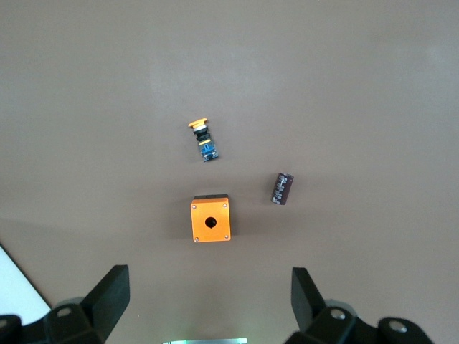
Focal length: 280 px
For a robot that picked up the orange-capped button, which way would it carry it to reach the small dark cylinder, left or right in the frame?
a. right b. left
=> a. right
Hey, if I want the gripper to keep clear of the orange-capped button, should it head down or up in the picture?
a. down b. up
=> a. down
